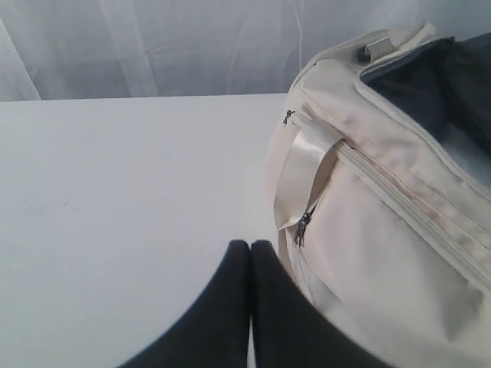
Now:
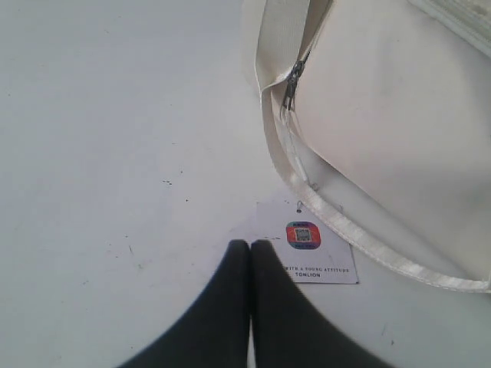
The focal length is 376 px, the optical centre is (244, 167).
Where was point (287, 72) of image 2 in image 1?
[297, 218]
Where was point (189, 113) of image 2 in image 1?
[219, 228]
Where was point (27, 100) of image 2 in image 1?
[90, 213]
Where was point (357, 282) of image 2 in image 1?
out of view
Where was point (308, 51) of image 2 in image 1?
[314, 207]
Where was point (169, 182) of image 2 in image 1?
hidden
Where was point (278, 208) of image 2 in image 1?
hidden
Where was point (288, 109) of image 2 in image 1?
[298, 245]
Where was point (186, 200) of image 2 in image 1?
hidden
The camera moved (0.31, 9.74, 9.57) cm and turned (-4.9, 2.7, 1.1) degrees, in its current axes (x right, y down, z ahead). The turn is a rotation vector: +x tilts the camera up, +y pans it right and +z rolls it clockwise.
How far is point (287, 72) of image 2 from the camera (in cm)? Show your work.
In image 1: (297, 218)
Lens distortion: small
Without the rotation = (297, 218) rotated by (4.9, -2.7, -1.1) degrees = (279, 185)
Disparity in y = 185 - 72 = 113 px
Pixels from centre = 185 - 167 = 18 px
Depth = (focal length · move down - pixels from centre · move ahead) / disparity = (376 · 9.74 - 18 · 9.57) / 113 = (3662.24 - 172.26) / 113 = 3489.98 / 113 = 30.9 cm
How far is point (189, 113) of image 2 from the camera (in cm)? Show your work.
In image 1: (219, 228)
Lens distortion: small
Without the rotation = (219, 228) rotated by (4.9, -2.7, -1.1) degrees = (202, 196)
Disparity in y = 196 - 113 = 83 px
Pixels from centre = 196 - 167 = 29 px
Depth = (focal length · move down - pixels from centre · move ahead) / disparity = (376 · 9.74 - 29 · 9.57) / 83 = (3662.24 - 277.53) / 83 = 3384.71 / 83 = 40.8 cm
